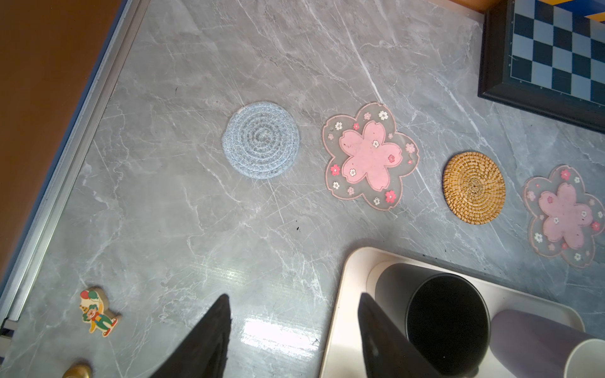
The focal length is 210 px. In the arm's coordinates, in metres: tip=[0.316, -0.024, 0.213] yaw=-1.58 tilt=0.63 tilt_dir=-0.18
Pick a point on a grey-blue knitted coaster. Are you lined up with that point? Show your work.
Grey-blue knitted coaster: pixel (261, 138)
Where the gripper would land, going straight down: (275, 248)
Gap right in the picture ~ -0.021 m
Gap up in the picture ~ 0.144 m
Picture right, in the arm's axes = (cos(yaw), sin(yaw)) = (cos(-1.58), sin(-1.58)) = (-0.009, -1.000)
Picture up, in the arm's axes = (-sin(yaw), cos(yaw)) = (1.000, -0.009)
Move = gap right * picture right + gap up * picture up = -0.021 * (-0.009, -1.000) + 0.144 * (1.000, -0.009) = (0.144, 0.020) m
Target = tip + move = (0.316, -0.024) + (0.144, 0.020) = (0.460, -0.004) m
Length of the move = sqrt(0.144**2 + 0.020**2) = 0.145 m
Lined up (within 0.02 m)? 0.145 >= 0.02, so no
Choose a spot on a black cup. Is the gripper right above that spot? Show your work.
Black cup: pixel (433, 305)
Where the gripper would land, going straight down: (275, 248)
Gap right in the picture ~ 0.196 m
Gap up in the picture ~ -0.063 m
Picture right, in the arm's axes = (cos(yaw), sin(yaw)) = (cos(-1.58), sin(-1.58)) = (-0.009, -1.000)
Picture up, in the arm's axes = (-sin(yaw), cos(yaw)) = (1.000, -0.009)
Move = gap right * picture right + gap up * picture up = 0.196 * (-0.009, -1.000) + (-0.063) * (1.000, -0.009) = (-0.065, -0.195) m
Target = tip + move = (0.316, -0.024) + (-0.065, -0.195) = (0.251, -0.219) m
Length of the move = sqrt((-0.065)**2 + (-0.195)**2) = 0.206 m
Lined up (within 0.02 m)? 0.206 >= 0.02, so no
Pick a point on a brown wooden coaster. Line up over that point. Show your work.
Brown wooden coaster: pixel (473, 180)
Where the gripper would land, going straight down: (275, 248)
Gap right in the picture ~ 0.309 m
Gap up in the picture ~ 0.091 m
Picture right, in the arm's axes = (cos(yaw), sin(yaw)) = (cos(-1.58), sin(-1.58)) = (-0.009, -1.000)
Picture up, in the arm's axes = (-sin(yaw), cos(yaw)) = (1.000, -0.009)
Move = gap right * picture right + gap up * picture up = 0.309 * (-0.009, -1.000) + 0.091 * (1.000, -0.009) = (0.088, -0.310) m
Target = tip + move = (0.316, -0.024) + (0.088, -0.310) = (0.404, -0.334) m
Length of the move = sqrt(0.088**2 + (-0.310)**2) = 0.322 m
Lined up to begin with (within 0.02 m)? 0.322 >= 0.02, so no
